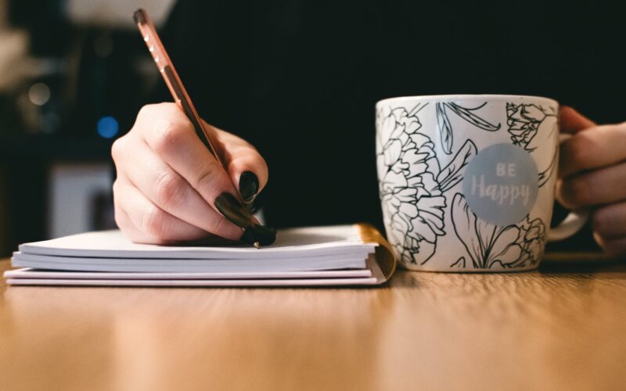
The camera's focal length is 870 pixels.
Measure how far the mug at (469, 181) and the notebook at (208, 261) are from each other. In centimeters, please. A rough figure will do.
14 cm
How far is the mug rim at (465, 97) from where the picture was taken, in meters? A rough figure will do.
0.44 m
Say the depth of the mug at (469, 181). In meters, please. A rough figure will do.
0.44 m
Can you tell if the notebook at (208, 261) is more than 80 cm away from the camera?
No
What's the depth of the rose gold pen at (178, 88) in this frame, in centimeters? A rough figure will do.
45 cm
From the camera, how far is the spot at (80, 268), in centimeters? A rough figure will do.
43 cm
